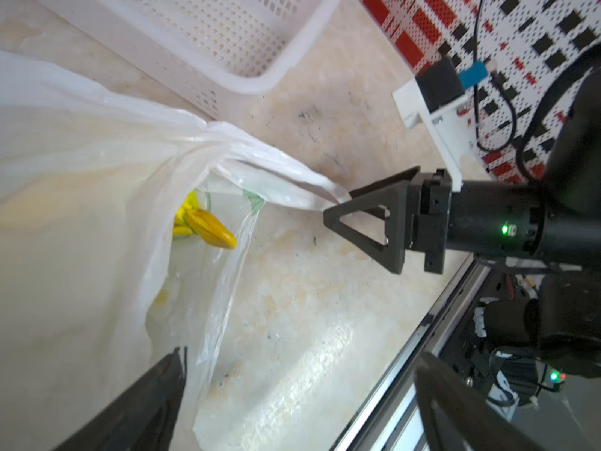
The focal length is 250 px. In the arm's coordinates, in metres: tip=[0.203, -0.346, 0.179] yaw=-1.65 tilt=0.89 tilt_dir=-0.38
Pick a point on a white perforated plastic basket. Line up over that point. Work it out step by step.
White perforated plastic basket: at (219, 50)
Going straight down, the gripper lands at: (238, 343)
Gap right in the picture ~ -0.053 m
Gap up in the picture ~ 0.334 m
Picture right, in the arm's axes = (cos(yaw), sin(yaw)) = (cos(-1.65), sin(-1.65)) = (-0.079, -0.997)
Picture up, in the arm's axes = (-sin(yaw), cos(yaw)) = (0.997, -0.079)
Move = gap right * picture right + gap up * picture up = -0.053 * (-0.079, -0.997) + 0.334 * (0.997, -0.079) = (0.337, 0.026) m
New position = tip + move = (0.203, -0.346) + (0.337, 0.026) = (0.540, -0.320) m
Distance to move = sqrt(0.337**2 + 0.026**2) = 0.338 m
Lined up already (within 0.02 m)? 0.338 >= 0.02, so no
